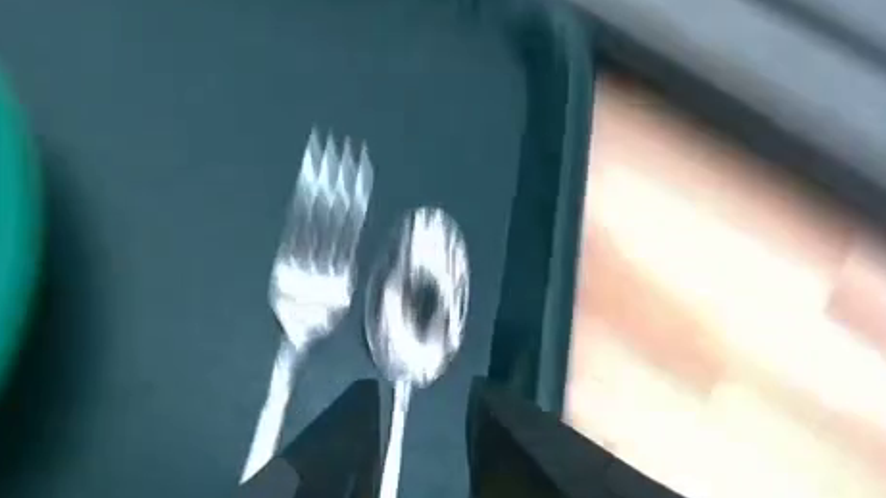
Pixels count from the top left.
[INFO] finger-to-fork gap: 13.1 centimetres
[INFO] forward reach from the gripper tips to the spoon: 12.3 centimetres
